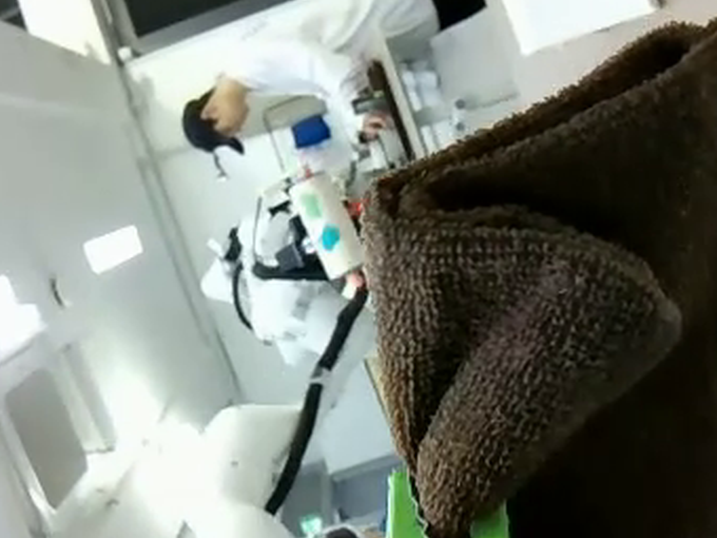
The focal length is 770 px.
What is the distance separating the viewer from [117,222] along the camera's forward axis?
4584mm

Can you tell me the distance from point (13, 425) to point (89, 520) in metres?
0.575

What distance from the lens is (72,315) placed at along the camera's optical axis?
11.634 feet

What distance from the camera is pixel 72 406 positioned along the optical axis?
126.04 inches

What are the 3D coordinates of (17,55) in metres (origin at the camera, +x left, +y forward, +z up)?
(1.876, 3.892, 1.206)

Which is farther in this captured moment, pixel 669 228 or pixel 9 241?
pixel 9 241

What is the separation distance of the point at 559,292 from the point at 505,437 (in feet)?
0.079

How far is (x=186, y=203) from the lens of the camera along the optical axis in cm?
557.9

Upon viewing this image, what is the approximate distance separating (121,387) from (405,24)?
7.926ft

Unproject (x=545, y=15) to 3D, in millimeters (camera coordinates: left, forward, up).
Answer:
(-141, 545, 189)

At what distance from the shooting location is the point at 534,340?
0.117 m

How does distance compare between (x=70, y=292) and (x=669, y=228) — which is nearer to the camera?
(x=669, y=228)

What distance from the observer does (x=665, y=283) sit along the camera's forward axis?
0.128m

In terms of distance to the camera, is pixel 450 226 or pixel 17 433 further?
pixel 17 433

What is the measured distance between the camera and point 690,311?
131 millimetres

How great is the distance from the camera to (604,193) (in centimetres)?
12.5

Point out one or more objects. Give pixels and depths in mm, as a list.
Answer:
- cloth (602, 334): 114 mm

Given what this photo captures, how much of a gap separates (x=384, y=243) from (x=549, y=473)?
0.051m
